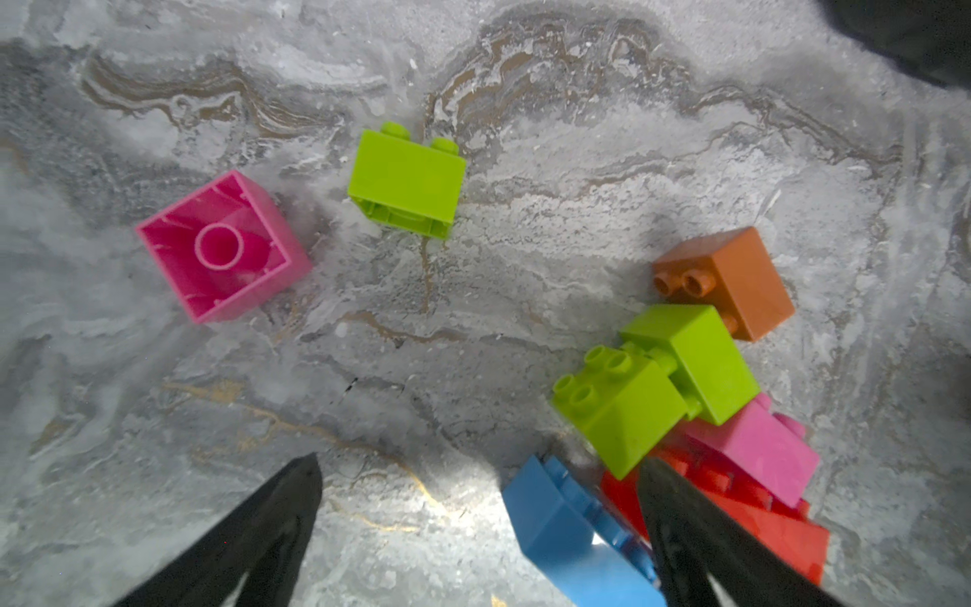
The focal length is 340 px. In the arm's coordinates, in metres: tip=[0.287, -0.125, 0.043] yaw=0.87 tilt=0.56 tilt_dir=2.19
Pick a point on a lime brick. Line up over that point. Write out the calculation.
Lime brick: pixel (713, 378)
Where the gripper would land: (464, 434)
Error right in the image ≈ 0.078 m
Error up in the image ≈ 0.022 m
Image right, in the arm's axes = (cos(yaw), sin(yaw)) = (cos(0.87), sin(0.87)) = (0.645, 0.764)
Image up, in the arm's axes = (-sin(yaw), cos(yaw)) = (-0.764, 0.645)
Move = error right · image right + error up · image up = 0.078 · (0.645, 0.764) + 0.022 · (-0.764, 0.645) = (0.034, 0.074) m
Goal = tip + move = (0.287, -0.125) + (0.034, 0.074) = (0.321, -0.051) m
Length of the move = √(0.034² + 0.074²) = 0.081 m
Lined up before moving (within 0.02 m)? 0.081 ≥ 0.02, so no
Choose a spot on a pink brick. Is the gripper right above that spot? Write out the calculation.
Pink brick: pixel (760, 439)
Where the gripper would land: (464, 434)
Error right in the image ≈ 0.094 m
Error up in the image ≈ 0.003 m
Image right, in the arm's axes = (cos(yaw), sin(yaw)) = (cos(0.87), sin(0.87)) = (0.645, 0.764)
Image up, in the arm's axes = (-sin(yaw), cos(yaw)) = (-0.764, 0.645)
Move = error right · image right + error up · image up = 0.094 · (0.645, 0.764) + 0.003 · (-0.764, 0.645) = (0.058, 0.074) m
Goal = tip + move = (0.287, -0.125) + (0.058, 0.074) = (0.345, -0.051) m
Length of the move = √(0.058² + 0.074²) = 0.094 m
Lined up (within 0.02 m)? 0.094 ≥ 0.02, so no
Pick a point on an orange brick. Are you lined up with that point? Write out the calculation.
Orange brick: pixel (716, 270)
Where the gripper would land: (464, 434)
Error right in the image ≈ 0.080 m
Error up in the image ≈ 0.056 m
Image right, in the arm's axes = (cos(yaw), sin(yaw)) = (cos(0.87), sin(0.87)) = (0.645, 0.764)
Image up, in the arm's axes = (-sin(yaw), cos(yaw)) = (-0.764, 0.645)
Move = error right · image right + error up · image up = 0.080 · (0.645, 0.764) + 0.056 · (-0.764, 0.645) = (0.009, 0.097) m
Goal = tip + move = (0.287, -0.125) + (0.009, 0.097) = (0.296, -0.028) m
Length of the move = √(0.009² + 0.097²) = 0.097 m
Lined up (within 0.02 m)? 0.097 ≥ 0.02, so no
